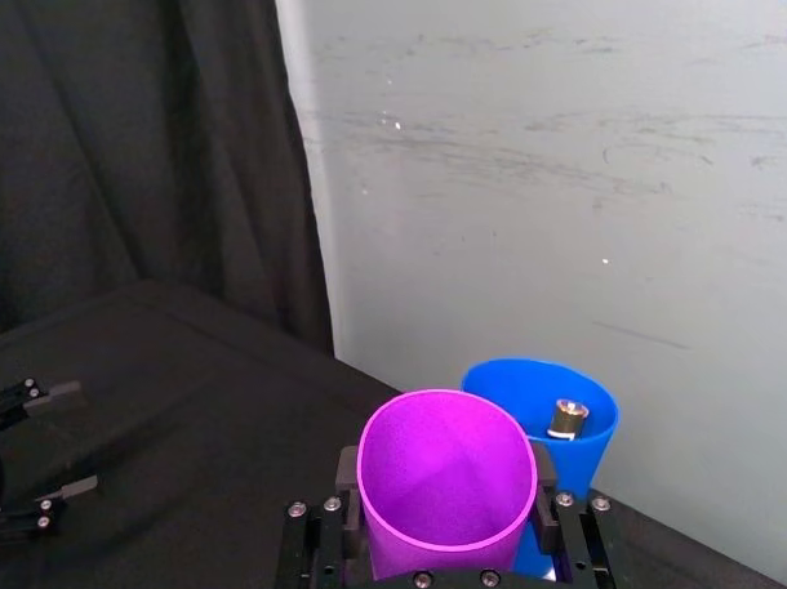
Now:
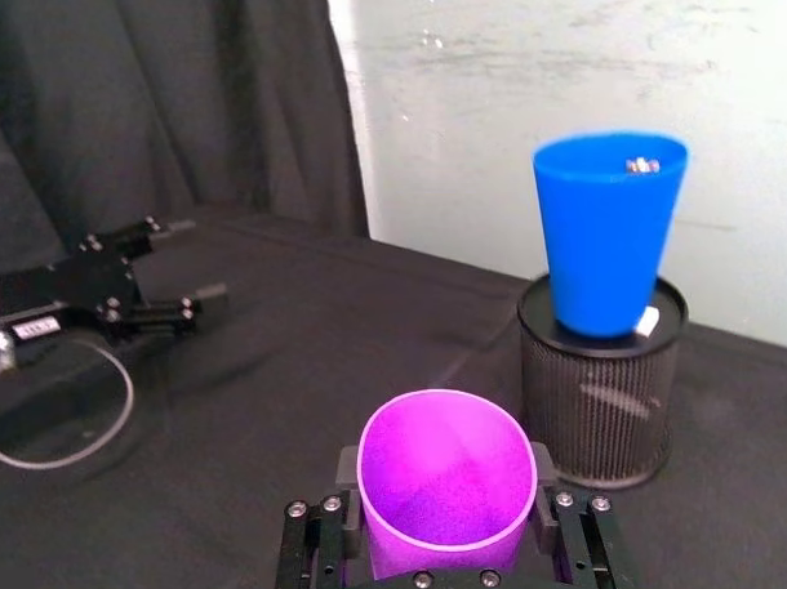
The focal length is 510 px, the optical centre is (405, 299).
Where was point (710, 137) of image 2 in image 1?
[664, 257]
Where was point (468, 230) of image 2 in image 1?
[426, 308]
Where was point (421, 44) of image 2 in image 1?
[380, 123]
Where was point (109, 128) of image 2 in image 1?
[41, 203]
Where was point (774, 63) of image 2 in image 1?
[726, 196]
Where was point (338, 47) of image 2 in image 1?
[296, 114]
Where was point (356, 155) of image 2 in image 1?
[314, 224]
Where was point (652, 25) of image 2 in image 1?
[607, 140]
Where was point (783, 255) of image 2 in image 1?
[735, 382]
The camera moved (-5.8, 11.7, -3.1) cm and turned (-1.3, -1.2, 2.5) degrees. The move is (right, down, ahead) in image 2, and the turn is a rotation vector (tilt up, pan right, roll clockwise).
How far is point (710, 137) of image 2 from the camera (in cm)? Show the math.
Match in image 1: (664, 257)
Lens distortion: small
Corrected for the turn = (664, 257) rotated by (1.3, 1.2, -2.5) degrees = (676, 233)
Shift in y = 233 − 137 = 96 px
Pixels from centre = 233 − 299 = -66 px
Depth = (focal length × move down − pixels from centre × move ahead) ÷ shift = (510 × 11.7 − (-66) × (-3.1)) ÷ 96 = (5967 − 204.6) ÷ 96 = 5762.4 ÷ 96 = 60.0 cm
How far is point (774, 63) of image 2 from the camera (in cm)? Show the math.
Match in image 1: (726, 196)
Lens distortion: small
Corrected for the turn = (726, 196) rotated by (1.3, 1.2, -2.5) degrees = (738, 168)
Shift in y = 168 − 63 = 105 px
Pixels from centre = 168 − 299 = -131 px
Depth = (focal length × move down − pixels from centre × move ahead) ÷ shift = (510 × 11.7 − (-131) × (-3.1)) ÷ 105 = (5967 − 406.1) ÷ 105 = 5560.9 ÷ 105 = 53.0 cm
